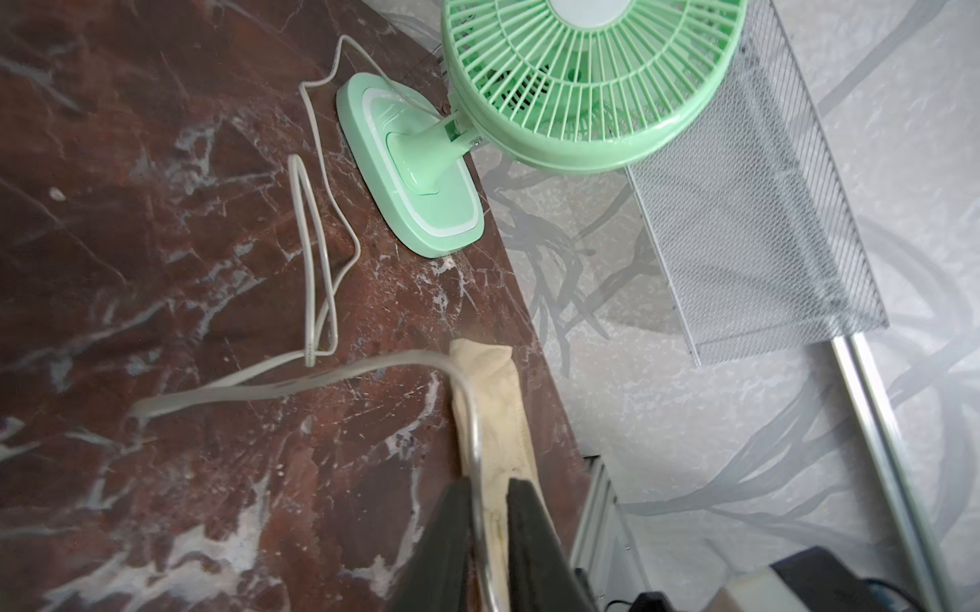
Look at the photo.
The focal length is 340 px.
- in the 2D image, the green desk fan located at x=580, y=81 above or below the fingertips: above
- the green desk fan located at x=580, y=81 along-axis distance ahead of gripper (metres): 0.219
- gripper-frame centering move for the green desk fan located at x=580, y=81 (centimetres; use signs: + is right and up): (6.5, 11.0)
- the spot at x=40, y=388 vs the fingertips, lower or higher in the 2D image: higher
